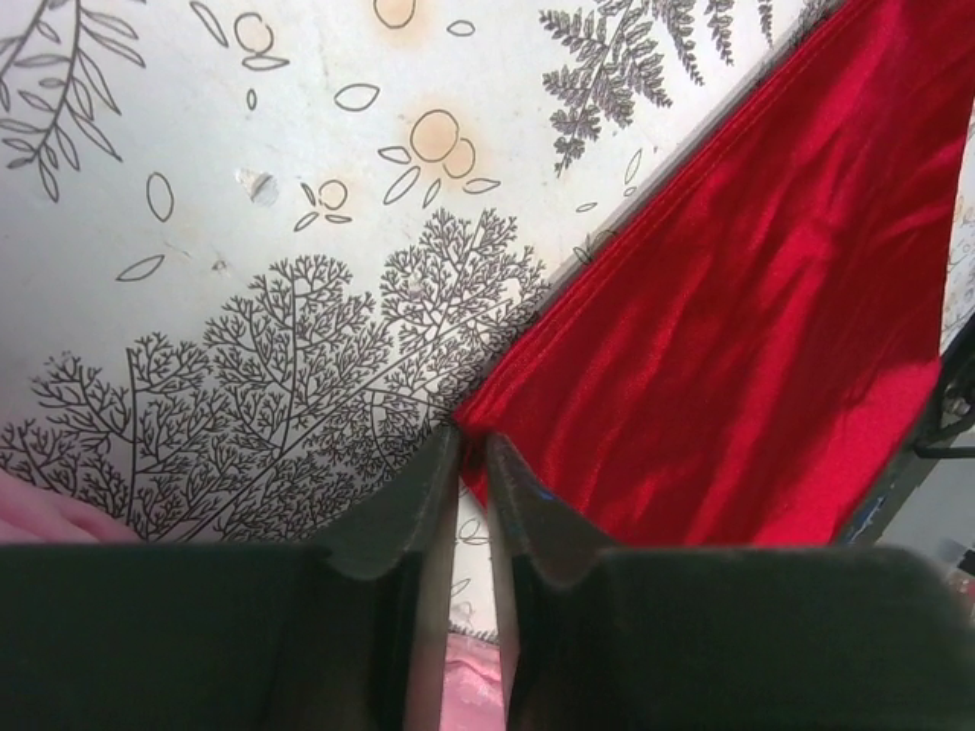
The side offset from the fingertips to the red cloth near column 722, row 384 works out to eighty-eight millimetres right.
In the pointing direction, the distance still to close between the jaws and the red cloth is fifty millimetres.
